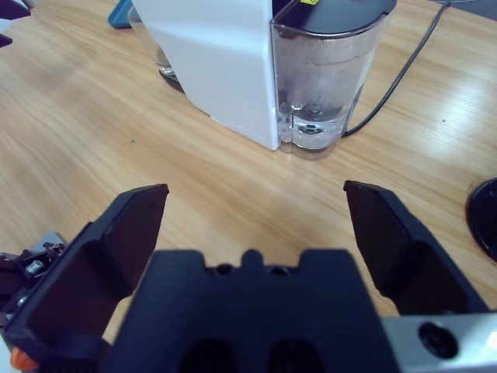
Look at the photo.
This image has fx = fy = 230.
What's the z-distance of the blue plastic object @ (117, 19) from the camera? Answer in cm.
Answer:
Roughly 52.1 centimeters.
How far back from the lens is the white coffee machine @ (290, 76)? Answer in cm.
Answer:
I'd say 20.5 centimeters.
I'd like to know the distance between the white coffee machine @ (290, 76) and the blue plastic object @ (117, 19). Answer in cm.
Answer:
Just about 56.0 centimeters.
